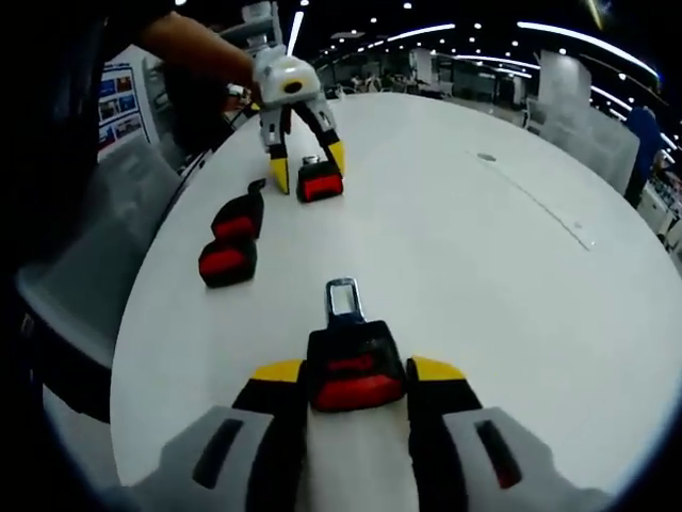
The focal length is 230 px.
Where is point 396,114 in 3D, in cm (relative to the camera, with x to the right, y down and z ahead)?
(16.4, -49.6, 63.2)

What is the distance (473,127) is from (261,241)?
0.689 m

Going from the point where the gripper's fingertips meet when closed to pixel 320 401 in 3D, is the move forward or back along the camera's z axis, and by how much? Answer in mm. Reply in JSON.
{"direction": "back", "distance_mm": 32}

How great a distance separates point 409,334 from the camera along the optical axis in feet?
0.441

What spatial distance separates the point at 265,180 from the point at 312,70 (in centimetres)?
18.5

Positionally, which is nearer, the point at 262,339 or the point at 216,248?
the point at 262,339

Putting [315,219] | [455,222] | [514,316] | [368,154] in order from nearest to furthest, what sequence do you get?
1. [514,316]
2. [455,222]
3. [315,219]
4. [368,154]

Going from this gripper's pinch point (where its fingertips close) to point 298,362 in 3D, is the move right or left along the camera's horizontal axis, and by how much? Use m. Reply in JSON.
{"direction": "left", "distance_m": 0.028}

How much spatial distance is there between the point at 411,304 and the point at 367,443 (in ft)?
0.313

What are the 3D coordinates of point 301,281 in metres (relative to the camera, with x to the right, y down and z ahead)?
(-0.037, 0.015, 0.174)

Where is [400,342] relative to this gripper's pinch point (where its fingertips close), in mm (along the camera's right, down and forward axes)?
(28, -11, 6)

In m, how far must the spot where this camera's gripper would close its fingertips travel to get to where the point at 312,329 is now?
0.037

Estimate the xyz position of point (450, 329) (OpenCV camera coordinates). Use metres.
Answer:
(0.067, 0.044, 0.132)

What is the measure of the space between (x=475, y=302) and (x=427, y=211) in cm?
11.4

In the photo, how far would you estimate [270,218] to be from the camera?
24.3 centimetres

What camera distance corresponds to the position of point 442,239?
191 mm

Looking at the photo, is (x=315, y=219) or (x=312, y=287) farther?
(x=315, y=219)

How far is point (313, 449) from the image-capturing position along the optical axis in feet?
0.293

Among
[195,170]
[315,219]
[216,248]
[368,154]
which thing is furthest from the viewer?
[195,170]

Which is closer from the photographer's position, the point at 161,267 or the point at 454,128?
the point at 161,267

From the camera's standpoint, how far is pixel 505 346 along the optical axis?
116 millimetres

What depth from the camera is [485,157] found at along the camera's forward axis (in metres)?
0.338

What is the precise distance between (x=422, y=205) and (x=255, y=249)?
176mm

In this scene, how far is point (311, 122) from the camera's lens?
26.3 cm

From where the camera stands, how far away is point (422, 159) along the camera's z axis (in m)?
0.325

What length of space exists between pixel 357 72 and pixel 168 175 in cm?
658.4

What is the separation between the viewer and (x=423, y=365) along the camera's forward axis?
92 millimetres
